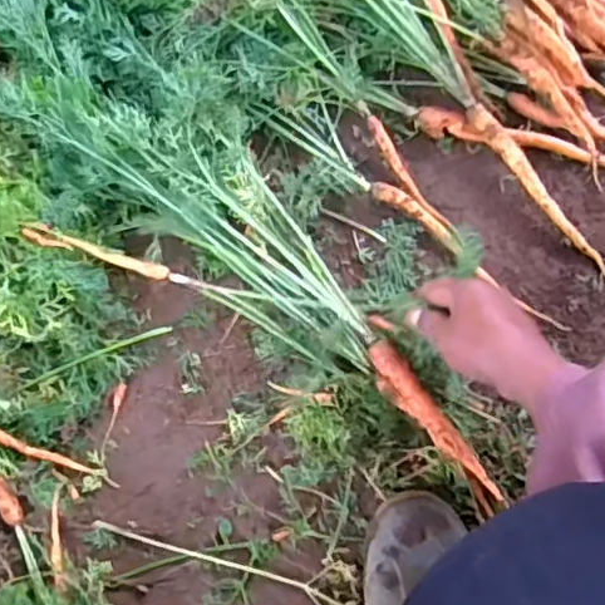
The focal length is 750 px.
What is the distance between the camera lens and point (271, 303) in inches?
25.81

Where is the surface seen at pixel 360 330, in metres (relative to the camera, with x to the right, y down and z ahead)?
(0.050, 0.024, 0.634)

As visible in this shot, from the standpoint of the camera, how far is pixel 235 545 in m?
0.626

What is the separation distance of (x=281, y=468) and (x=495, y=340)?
23.1cm

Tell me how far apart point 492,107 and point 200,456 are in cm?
42.7

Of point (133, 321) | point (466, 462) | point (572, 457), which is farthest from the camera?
point (133, 321)

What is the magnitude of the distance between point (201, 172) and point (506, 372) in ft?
1.044

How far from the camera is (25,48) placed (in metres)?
0.683

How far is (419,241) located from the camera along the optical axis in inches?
27.61

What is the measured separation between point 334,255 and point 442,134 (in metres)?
0.157

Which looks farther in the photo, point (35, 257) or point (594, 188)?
point (594, 188)

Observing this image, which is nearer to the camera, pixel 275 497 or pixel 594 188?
pixel 275 497

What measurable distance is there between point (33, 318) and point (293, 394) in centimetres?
23.4

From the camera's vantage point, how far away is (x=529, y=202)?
70.0 centimetres

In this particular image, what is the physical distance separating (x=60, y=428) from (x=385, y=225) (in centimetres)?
34.2

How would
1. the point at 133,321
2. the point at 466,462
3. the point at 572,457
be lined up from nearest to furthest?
the point at 572,457, the point at 466,462, the point at 133,321

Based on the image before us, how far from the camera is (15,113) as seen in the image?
64.3 cm

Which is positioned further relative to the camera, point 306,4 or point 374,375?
point 306,4

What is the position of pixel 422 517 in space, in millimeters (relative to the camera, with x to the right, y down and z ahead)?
(95, 170, 585)

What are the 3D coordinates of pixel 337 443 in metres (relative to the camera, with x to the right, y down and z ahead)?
(0.029, 0.118, 0.623)

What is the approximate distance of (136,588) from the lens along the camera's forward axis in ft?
2.024

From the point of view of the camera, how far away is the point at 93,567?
1.878 ft

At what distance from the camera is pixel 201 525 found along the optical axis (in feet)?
2.060
